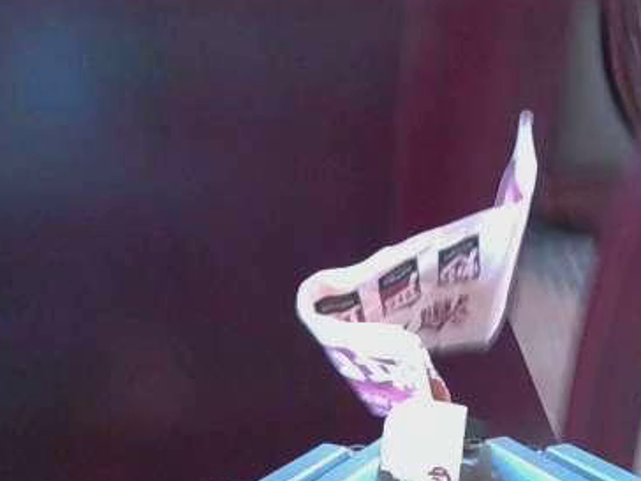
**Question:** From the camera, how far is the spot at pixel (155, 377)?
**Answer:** 686 millimeters

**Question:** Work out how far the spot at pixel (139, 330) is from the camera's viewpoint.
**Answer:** 702 millimeters

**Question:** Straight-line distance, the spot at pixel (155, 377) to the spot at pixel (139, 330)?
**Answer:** 51 millimeters

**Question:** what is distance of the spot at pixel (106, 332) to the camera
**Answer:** 697 millimeters

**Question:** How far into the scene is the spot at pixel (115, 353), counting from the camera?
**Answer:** 693 millimeters

